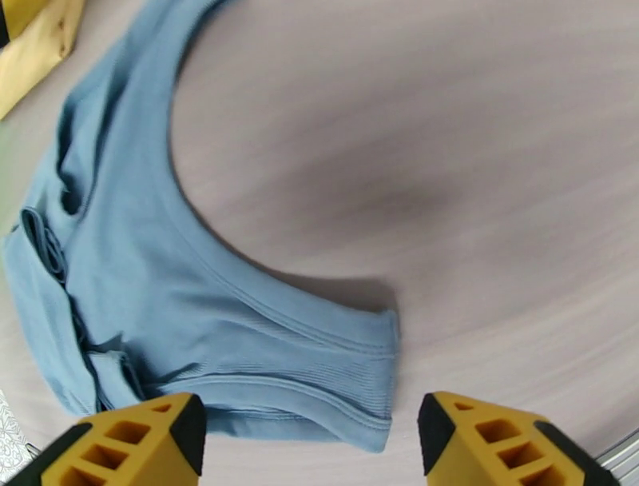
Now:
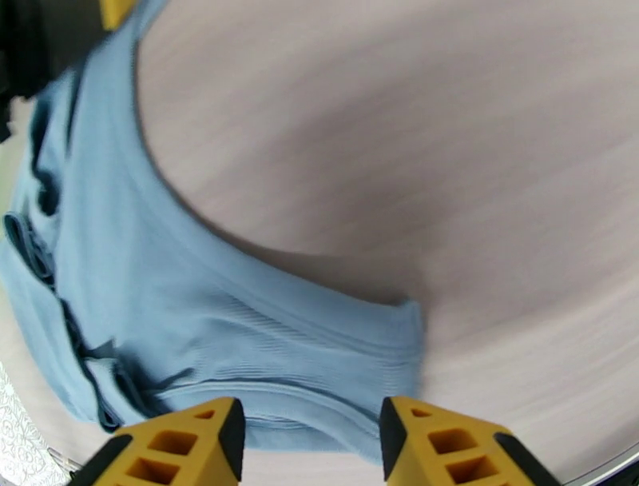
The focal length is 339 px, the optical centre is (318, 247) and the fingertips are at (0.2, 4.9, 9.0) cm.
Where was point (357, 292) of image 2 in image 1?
[346, 301]
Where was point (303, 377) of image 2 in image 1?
[297, 372]
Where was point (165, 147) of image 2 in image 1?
[191, 172]
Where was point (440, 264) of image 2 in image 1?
[416, 281]
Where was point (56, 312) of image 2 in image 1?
[64, 306]
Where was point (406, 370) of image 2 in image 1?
[385, 365]
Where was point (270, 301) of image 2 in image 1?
[272, 306]
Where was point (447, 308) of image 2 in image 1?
[420, 317]
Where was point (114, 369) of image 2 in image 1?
[122, 361]
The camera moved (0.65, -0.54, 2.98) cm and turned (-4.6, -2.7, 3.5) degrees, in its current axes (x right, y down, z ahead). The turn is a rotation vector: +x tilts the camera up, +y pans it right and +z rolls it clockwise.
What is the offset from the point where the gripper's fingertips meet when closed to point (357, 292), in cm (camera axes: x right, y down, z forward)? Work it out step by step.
In image 1: (346, 301)
Lens distortion: small
Corrected for the turn = (346, 301) rotated by (4.6, 2.7, -3.5) degrees = (364, 271)
Shift in y = 271 - 292 = -21 px
Pixels from centre = 271 - 247 = 24 px
Depth = (focal length · move down - pixels from centre · move ahead) / shift = (339 · (-0.54) - 24 · 2.98) / (-21) = (-183.06 - 71.52) / (-21) = -254.58 / (-21) = 12.1 cm
Right of the camera = (x - centre x) · depth / focal length = (357 - 318) · 12.1 / 339 = 1.4 cm
Down from the camera = (y - centre y) · depth / focal length = (292 - 247) · 12.1 / 339 = 1.6 cm
From the fingertips = (right, down, depth) - fingertips = (1.4, 1.6, 12.1) - (0.2, 4.9, 9.0) = (1.2, -3.3, 3.1) cm
Would the fingertips close on that exact spot? no
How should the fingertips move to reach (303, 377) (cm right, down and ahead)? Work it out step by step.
In image 1: (297, 372)
Lens distortion: small
Corrected for the turn = (297, 372) rotated by (4.6, 2.7, -3.5) degrees = (320, 342)
Shift in y = 342 - 377 = -35 px
Pixels from centre = 342 - 247 = 95 px
Depth = (focal length · move down - pixels from centre · move ahead) / shift = (339 · (-0.54) - 95 · 2.98) / (-35) = (-183.06 - 283.1) / (-35) = -466.16 / (-35) = 13.3 cm
Right of the camera ≈ -0.6 cm
Down from the camera ≈ 5.4 cm
From the fingertips = (right, down, depth) - fingertips = (-0.6, 5.4, 13.3) - (0.2, 4.9, 9.0) = (-0.8, 0.5, 4.3) cm
Would the fingertips close on that exact spot? no
